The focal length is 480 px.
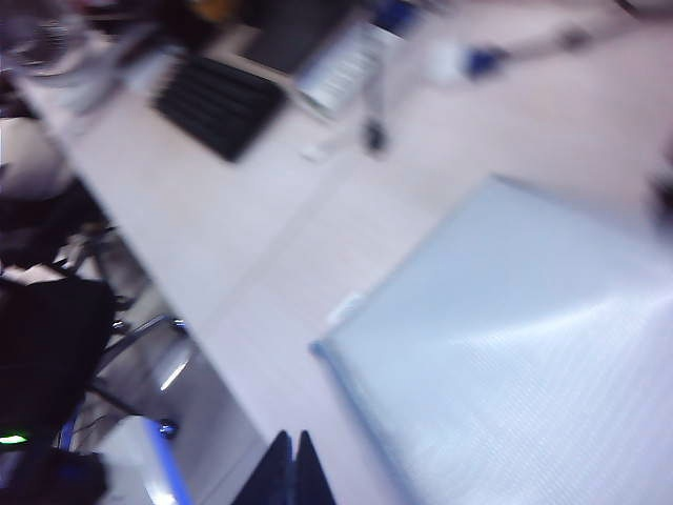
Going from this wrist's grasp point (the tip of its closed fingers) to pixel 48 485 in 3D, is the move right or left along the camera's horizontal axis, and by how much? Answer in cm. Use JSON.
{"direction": "left", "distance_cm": 26.7}

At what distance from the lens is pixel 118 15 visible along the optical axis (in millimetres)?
1078

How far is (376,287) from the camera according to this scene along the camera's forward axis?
457mm

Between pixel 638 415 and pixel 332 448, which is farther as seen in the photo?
pixel 332 448

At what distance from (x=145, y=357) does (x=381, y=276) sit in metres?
1.704

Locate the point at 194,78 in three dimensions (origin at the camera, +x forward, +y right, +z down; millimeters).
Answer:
(866, -268, -311)

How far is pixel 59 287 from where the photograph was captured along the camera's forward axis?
155.9 cm

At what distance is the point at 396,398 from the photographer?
38.9cm

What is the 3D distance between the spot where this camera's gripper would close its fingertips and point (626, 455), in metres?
0.283

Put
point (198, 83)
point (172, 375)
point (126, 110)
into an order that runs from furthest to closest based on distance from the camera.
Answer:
point (172, 375)
point (126, 110)
point (198, 83)

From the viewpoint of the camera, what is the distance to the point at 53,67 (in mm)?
1148

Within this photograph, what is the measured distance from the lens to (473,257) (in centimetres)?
42.0

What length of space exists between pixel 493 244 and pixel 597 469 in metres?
0.187

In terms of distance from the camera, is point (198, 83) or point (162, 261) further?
point (198, 83)

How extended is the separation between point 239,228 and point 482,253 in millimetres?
329

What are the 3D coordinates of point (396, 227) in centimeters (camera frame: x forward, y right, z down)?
(48.4, 5.5, -2.4)

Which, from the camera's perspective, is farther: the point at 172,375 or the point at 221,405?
the point at 172,375

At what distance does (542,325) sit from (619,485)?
0.113 meters

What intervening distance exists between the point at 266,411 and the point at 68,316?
1.235 m

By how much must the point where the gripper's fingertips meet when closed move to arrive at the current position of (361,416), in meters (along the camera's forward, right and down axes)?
(0.302, 0.024, 0.100)

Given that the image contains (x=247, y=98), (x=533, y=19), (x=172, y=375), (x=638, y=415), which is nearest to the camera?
(x=638, y=415)

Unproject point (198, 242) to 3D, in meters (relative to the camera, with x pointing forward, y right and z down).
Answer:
(0.656, -0.198, -0.012)

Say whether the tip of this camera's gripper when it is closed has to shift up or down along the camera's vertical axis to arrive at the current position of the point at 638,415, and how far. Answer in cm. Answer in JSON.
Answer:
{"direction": "down", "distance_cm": 6.6}

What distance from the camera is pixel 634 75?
430 mm

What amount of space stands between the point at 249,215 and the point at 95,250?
1791mm

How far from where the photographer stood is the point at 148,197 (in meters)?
0.801

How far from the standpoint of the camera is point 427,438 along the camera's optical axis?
36.0 centimetres
